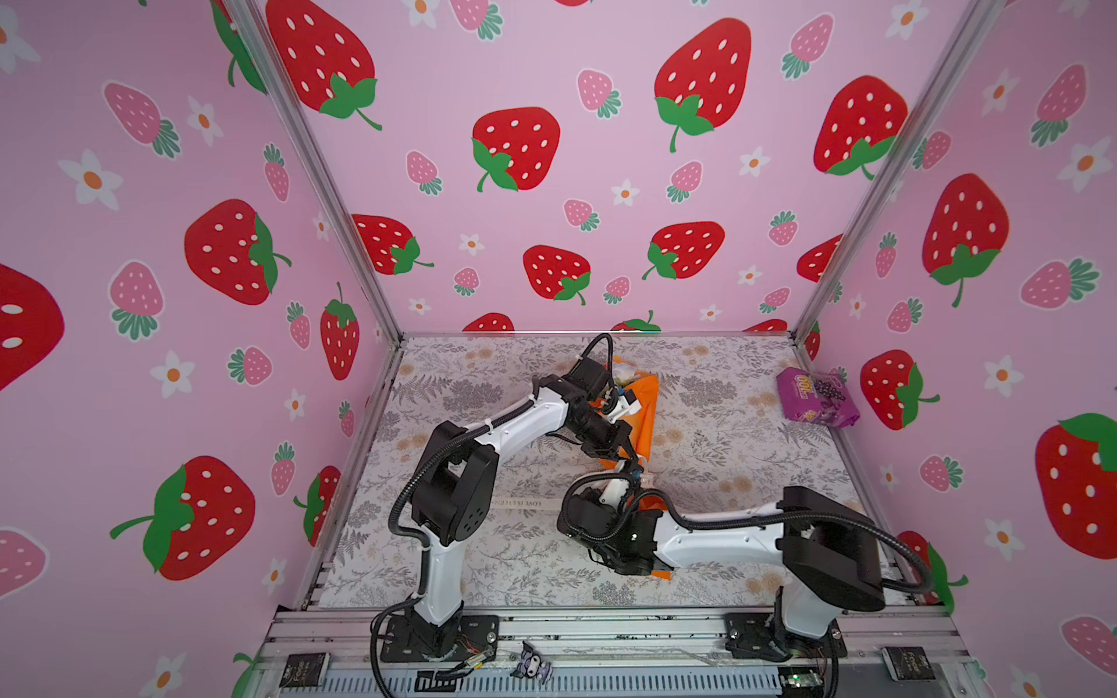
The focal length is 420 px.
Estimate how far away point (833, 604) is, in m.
0.481
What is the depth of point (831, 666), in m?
0.705
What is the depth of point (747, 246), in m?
1.072
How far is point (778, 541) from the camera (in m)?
0.464
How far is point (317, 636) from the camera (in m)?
0.769
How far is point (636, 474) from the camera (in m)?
0.745
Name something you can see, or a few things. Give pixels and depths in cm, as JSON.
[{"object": "small black box", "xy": [301, 669], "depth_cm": 70.6}, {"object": "purple snack bag", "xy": [815, 398], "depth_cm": 102.1}]
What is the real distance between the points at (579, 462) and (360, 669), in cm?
54.4
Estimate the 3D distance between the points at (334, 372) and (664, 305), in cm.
86.3
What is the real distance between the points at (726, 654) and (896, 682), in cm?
27.0
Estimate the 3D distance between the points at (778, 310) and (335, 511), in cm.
125.5
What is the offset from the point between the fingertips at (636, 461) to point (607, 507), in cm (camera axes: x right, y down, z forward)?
-6.6, 5.6, -11.5
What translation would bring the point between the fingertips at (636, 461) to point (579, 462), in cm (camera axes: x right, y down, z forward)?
-11.3, 2.9, 13.2
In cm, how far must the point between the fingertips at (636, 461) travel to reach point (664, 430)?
21.5
